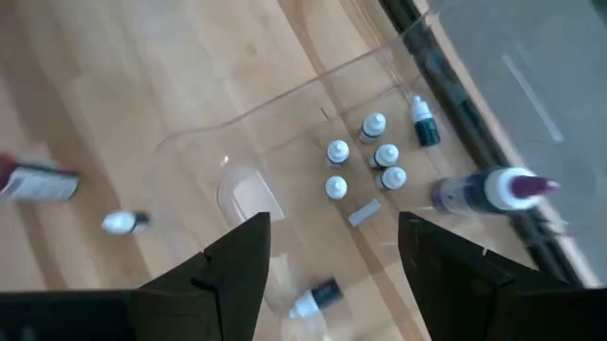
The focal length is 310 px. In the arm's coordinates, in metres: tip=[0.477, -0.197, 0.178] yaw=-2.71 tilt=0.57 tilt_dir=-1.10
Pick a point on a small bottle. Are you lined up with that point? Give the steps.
Small bottle: pixel (374, 124)
Where the gripper would land: (322, 231)
Gap right in the image ≈ 0.042 m
Gap up in the image ≈ 0.086 m
Image right, in the arm's axes = (cos(yaw), sin(yaw)) = (cos(-2.71), sin(-2.71)) = (-0.908, -0.418)
Image up, in the arm's axes = (-sin(yaw), cos(yaw)) = (0.418, -0.908)
Move = gap right · image right + gap up · image up = 0.042 · (-0.908, -0.418) + 0.086 · (0.418, -0.908) = (-0.002, -0.096) m
Goal = tip + move = (0.477, -0.197) + (-0.002, -0.096) = (0.475, -0.293) m
Distance to move = √((-0.002)² + (-0.096)²) = 0.096 m
Lined up (within 0.02 m)? 0.096 ≥ 0.02, so no
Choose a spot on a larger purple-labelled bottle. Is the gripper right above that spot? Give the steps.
Larger purple-labelled bottle: pixel (503, 190)
Where the gripper would land: (322, 231)
Gap right in the image ≈ 0.112 m
Gap up in the image ≈ 0.023 m
Image right, in the arm's axes = (cos(yaw), sin(yaw)) = (cos(-2.71), sin(-2.71)) = (-0.908, -0.418)
Image up, in the arm's axes = (-sin(yaw), cos(yaw)) = (0.418, -0.908)
Move = gap right · image right + gap up · image up = 0.112 · (-0.908, -0.418) + 0.023 · (0.418, -0.908) = (-0.092, -0.068) m
Goal = tip + move = (0.477, -0.197) + (-0.092, -0.068) = (0.385, -0.265) m
Distance to move = √((-0.092)² + (-0.068)²) = 0.114 m
Lined up (within 0.02 m)? 0.114 ≥ 0.02, so no
